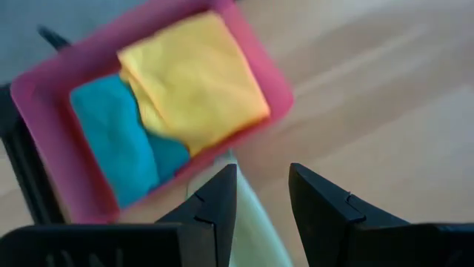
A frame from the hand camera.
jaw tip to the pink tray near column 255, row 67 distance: 22 centimetres
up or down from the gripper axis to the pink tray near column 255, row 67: up
